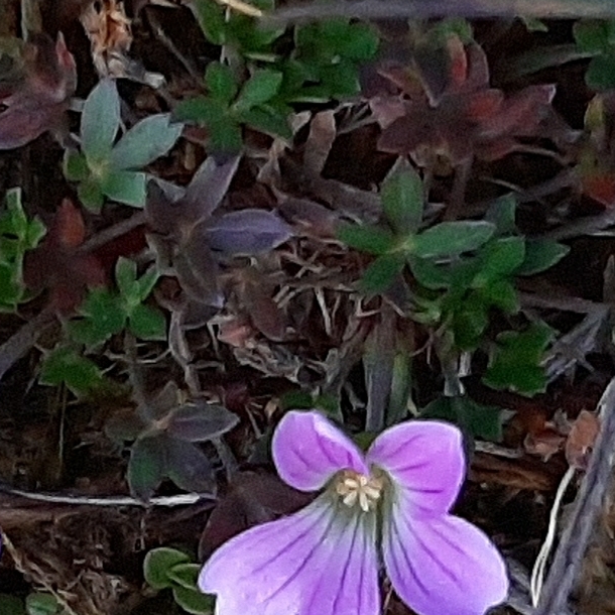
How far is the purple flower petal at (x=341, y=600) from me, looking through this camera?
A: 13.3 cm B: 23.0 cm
A

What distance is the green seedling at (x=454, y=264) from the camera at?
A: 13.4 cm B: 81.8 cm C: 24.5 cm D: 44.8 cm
A

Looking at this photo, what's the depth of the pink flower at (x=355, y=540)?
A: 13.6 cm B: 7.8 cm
A

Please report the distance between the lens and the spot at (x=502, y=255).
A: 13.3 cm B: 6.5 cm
A

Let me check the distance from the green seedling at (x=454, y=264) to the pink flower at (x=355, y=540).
1.7 cm

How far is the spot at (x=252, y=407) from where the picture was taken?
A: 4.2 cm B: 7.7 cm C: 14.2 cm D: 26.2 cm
C

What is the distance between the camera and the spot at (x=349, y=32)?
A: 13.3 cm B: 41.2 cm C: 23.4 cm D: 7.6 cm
A

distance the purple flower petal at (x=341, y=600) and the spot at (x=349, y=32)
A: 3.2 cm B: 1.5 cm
A

